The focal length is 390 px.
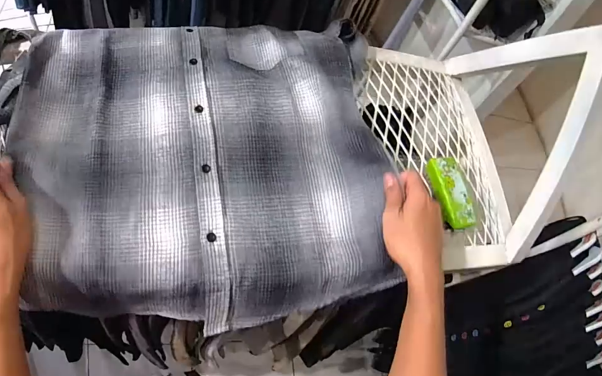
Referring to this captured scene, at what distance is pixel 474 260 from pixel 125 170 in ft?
1.68

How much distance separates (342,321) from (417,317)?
0.36 meters

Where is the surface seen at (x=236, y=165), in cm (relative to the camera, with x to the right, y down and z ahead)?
(-8.1, -2.9, 48.4)

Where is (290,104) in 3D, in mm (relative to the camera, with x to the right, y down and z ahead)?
(-13, -115, 536)

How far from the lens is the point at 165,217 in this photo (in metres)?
0.42

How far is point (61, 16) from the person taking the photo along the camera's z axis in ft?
3.98

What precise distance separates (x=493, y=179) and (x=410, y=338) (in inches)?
14.41

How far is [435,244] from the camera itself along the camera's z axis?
1.364 feet

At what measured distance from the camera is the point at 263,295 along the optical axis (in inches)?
17.37

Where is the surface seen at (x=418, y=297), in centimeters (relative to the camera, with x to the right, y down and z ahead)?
(13.1, 11.3, 39.6)

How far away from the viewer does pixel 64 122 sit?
1.436 ft

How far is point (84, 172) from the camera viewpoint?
42.3 cm

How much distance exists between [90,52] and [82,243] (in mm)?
302

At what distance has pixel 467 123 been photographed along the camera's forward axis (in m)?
0.67

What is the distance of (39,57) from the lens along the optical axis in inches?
17.40

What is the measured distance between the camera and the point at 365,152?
509mm
